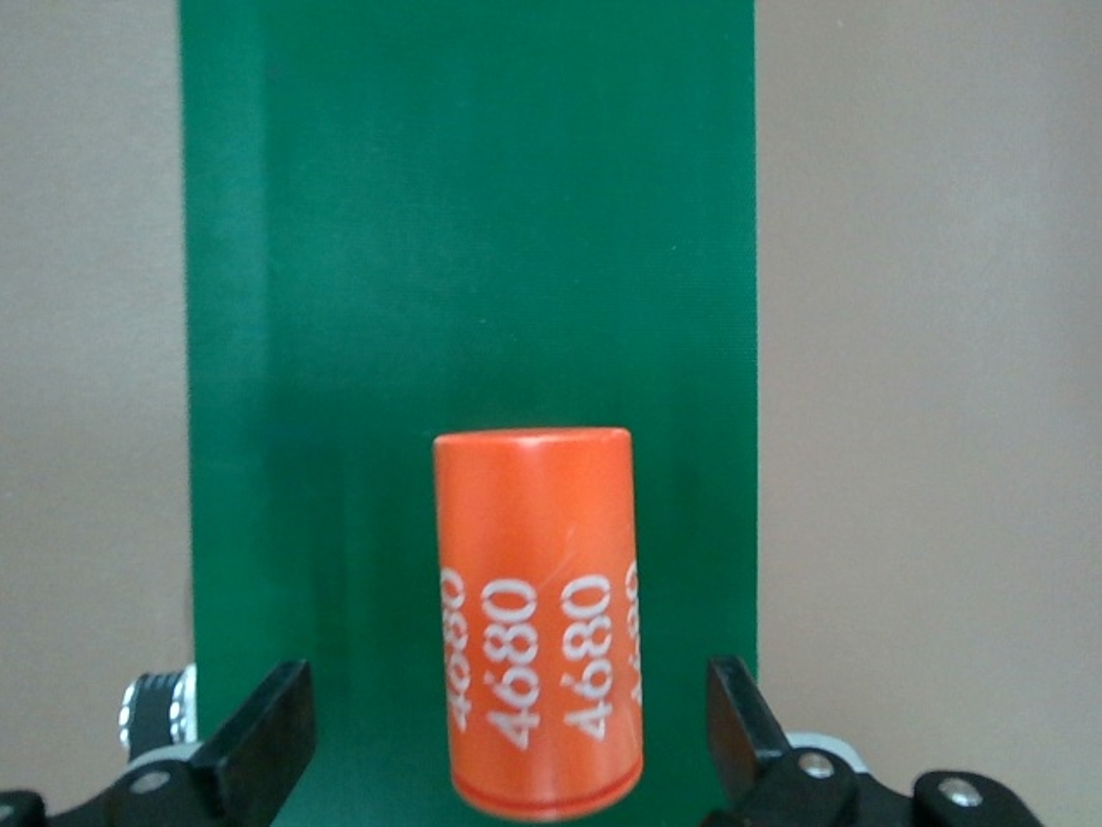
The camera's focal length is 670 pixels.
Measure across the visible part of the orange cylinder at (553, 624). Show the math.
Actual size ~ 3.8 cm
Edge pixels: (443, 629), (638, 621)
Size in pixels = sqrt((638 - 443)**2 + (629 - 621)**2) = 195 px
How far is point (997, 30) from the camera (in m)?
0.292
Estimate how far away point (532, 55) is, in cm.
17.6
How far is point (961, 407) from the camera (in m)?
0.292
